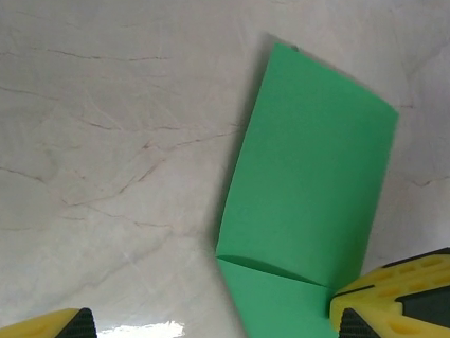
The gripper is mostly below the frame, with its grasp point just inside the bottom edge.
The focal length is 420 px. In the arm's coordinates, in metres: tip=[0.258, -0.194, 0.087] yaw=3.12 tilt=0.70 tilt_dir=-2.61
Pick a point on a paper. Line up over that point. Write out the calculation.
Paper: pixel (311, 164)
Spot straight below the gripper: (99, 253)
Error right in the picture ≈ 0.103 m
Error up in the picture ≈ 0.026 m
Picture right, in the arm's axes = (cos(yaw), sin(yaw)) = (cos(3.12), sin(3.12)) = (-1.000, 0.022)
Picture up, in the arm's axes = (-sin(yaw), cos(yaw)) = (-0.022, -1.000)
Move = error right * picture right + error up * picture up = 0.103 * (-1.000, 0.022) + 0.026 * (-0.022, -1.000) = (-0.104, -0.024) m
Goal = tip + move = (0.258, -0.194) + (-0.104, -0.024) = (0.154, -0.218) m
Length of the move = sqrt((-0.104)^2 + (-0.024)^2) = 0.107 m
Already lined up (within 0.02 m)? 0.107 >= 0.02, so no
